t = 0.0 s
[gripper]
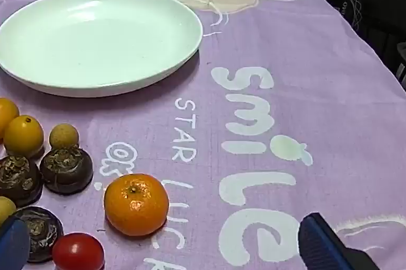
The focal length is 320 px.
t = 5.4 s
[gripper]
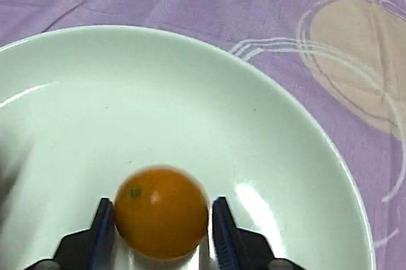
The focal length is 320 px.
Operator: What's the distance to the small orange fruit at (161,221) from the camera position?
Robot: 9.8 centimeters
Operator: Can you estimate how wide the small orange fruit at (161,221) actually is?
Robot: 3.2 centimeters
